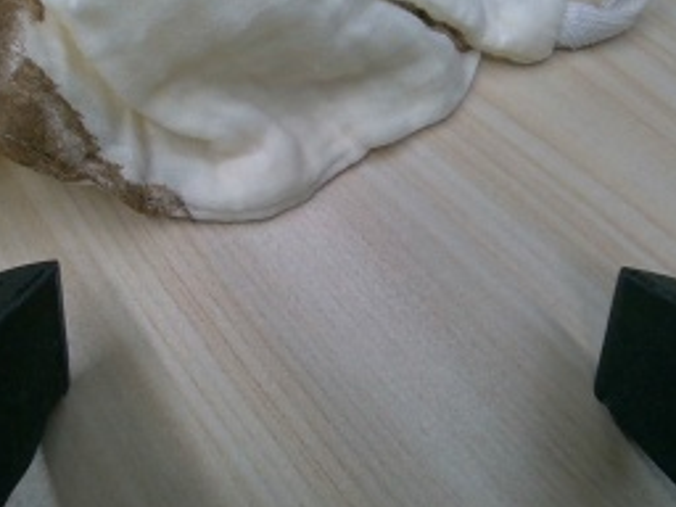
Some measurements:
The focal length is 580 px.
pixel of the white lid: not in the image
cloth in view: true
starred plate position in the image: not found
